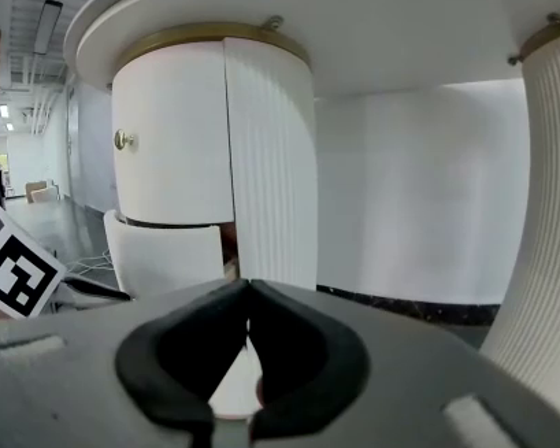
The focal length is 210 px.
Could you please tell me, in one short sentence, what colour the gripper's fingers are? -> The gripper's fingers are black.
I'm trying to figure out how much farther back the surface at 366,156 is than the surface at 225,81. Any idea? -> ~39.5 cm
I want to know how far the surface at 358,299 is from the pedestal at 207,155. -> ~73.1 cm
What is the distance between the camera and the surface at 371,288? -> ~71.4 cm
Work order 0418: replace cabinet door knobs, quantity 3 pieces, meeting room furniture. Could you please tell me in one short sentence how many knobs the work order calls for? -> The work order calls for 3 pieces.
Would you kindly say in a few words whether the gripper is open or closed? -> Closed, or nearly closed.
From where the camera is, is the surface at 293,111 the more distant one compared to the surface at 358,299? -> No
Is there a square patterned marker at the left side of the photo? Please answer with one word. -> Yes
